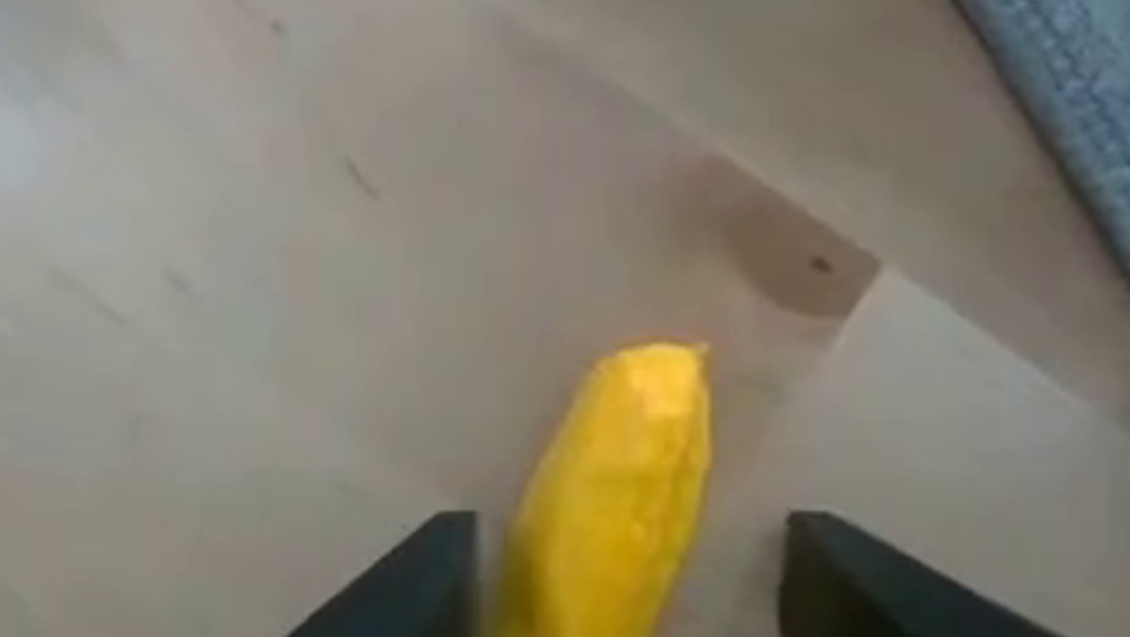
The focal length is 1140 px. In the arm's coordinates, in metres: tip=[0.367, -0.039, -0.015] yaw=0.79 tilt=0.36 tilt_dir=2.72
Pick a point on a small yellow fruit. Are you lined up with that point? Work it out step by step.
Small yellow fruit: at (610, 509)
Spot straight below the gripper: (673, 537)
Offset right in the image ≈ -0.006 m
Offset up in the image ≈ 0.003 m
Image right, in the arm's axes = (cos(yaw), sin(yaw)) = (cos(0.79), sin(0.79)) = (0.704, 0.710)
Image up, in the arm's axes = (-sin(yaw), cos(yaw)) = (-0.710, 0.704)
Move = offset right · image right + offset up · image up = -0.006 · (0.704, 0.710) + 0.003 · (-0.710, 0.704) = (-0.006, -0.002) m
Target = tip + move = (0.367, -0.039) + (-0.006, -0.002) = (0.361, -0.041) m
Distance to move = √((-0.006)² + (-0.002)²) = 0.006 m
Lined up (within 0.02 m)? 0.006 < 0.02, so yes
